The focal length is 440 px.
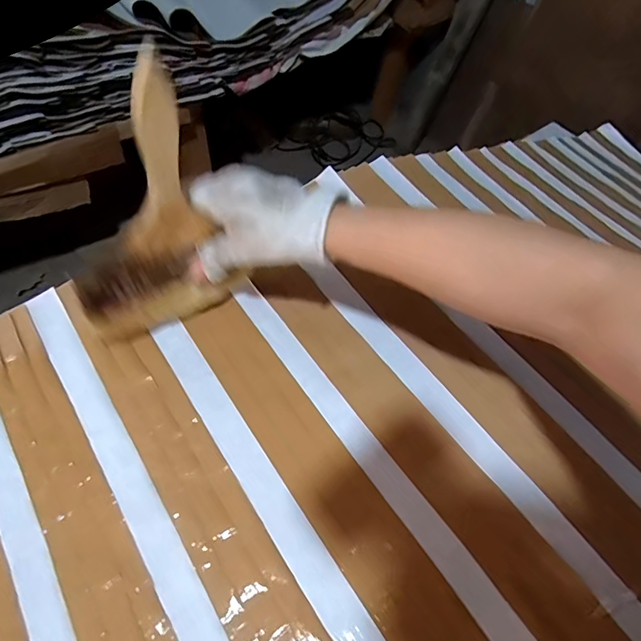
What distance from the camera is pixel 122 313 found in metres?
0.364

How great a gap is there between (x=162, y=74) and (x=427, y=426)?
32.0 cm

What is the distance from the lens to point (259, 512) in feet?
1.092

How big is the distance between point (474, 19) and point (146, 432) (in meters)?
1.709

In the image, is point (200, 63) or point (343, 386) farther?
point (200, 63)

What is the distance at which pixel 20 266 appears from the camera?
1.477 m

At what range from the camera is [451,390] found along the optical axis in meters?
0.401

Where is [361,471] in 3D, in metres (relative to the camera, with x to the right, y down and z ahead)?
(0.033, 0.122, 0.357)

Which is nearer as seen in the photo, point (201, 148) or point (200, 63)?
point (200, 63)

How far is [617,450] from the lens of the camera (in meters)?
0.378

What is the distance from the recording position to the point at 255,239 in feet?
1.125

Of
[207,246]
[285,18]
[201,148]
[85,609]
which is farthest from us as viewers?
[201,148]

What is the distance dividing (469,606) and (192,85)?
1.271 meters

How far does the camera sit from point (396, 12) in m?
1.499

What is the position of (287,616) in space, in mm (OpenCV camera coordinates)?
(-22, 197, 295)

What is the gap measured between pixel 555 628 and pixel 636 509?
0.120 m

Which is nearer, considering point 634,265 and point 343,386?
point 634,265

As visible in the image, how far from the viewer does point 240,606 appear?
0.297m

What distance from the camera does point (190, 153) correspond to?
1321 mm

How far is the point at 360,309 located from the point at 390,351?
0.179 feet

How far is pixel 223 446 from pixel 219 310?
0.137 metres

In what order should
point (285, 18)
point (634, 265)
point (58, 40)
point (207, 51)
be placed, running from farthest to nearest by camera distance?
point (285, 18)
point (207, 51)
point (58, 40)
point (634, 265)

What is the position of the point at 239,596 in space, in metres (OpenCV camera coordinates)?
(-0.055, 0.187, 0.300)
